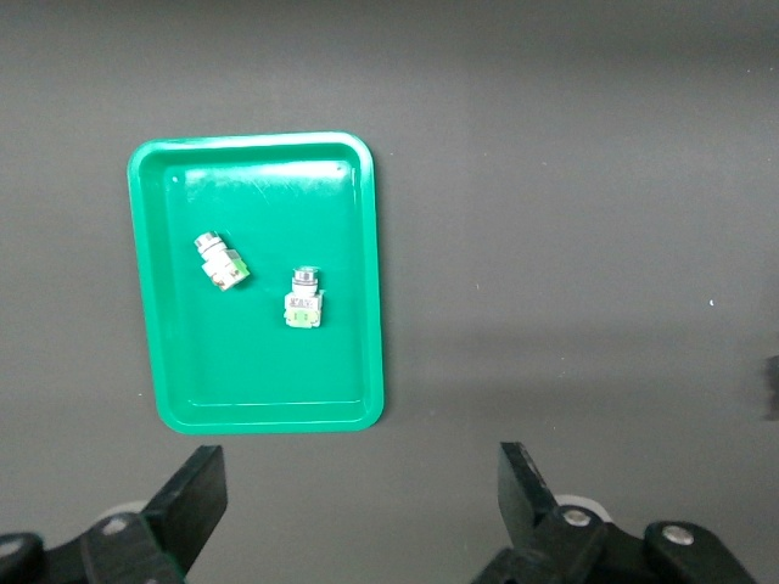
tell me up or down in the wrist image to point at the green tray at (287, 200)

up

So is the green tray left of the fingers, or right of them?

left

Measured only along the gripper's pointing direction, how far away from the fingertips is the green tray in cm?

37.8

